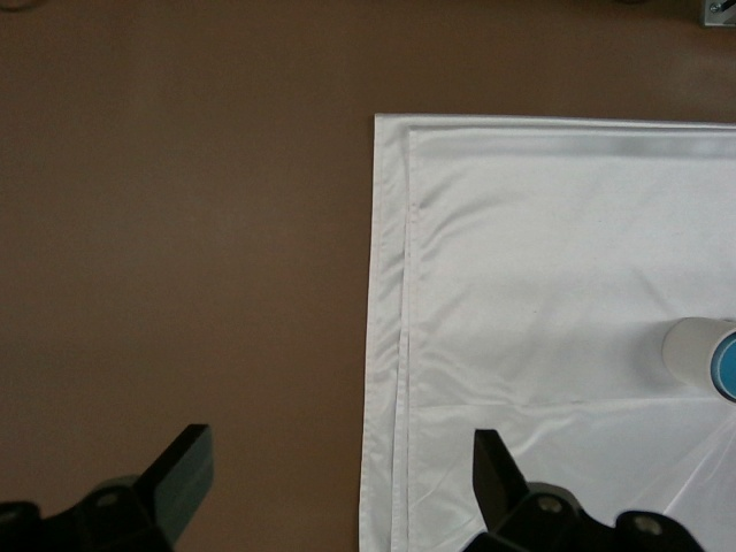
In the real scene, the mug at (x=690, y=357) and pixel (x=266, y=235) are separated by 533 mm, point to point.
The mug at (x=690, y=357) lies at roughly 523 mm from the camera.
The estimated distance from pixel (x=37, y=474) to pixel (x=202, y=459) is 613 mm.
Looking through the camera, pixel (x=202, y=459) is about 145 mm away.
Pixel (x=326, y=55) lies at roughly 548 mm from the camera.
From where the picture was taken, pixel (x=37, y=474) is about 581 mm away.
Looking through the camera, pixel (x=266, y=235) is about 563 mm away.
